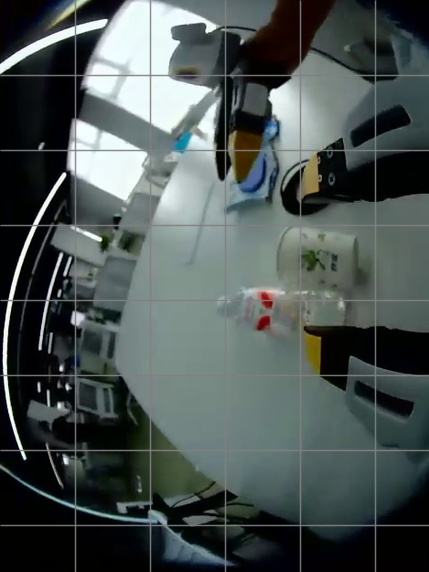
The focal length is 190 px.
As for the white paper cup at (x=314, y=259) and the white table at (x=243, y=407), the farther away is the white table.
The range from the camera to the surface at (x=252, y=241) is 33.4 cm.
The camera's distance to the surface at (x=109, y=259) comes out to 137.6 cm.
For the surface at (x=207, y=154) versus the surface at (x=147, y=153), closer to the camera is the surface at (x=207, y=154).
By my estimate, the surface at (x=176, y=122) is 195.7 cm from the camera.
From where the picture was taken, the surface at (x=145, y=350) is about 56.5 cm away.
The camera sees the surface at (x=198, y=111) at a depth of 173.3 cm.
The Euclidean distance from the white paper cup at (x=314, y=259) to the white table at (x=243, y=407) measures 22.2 cm.
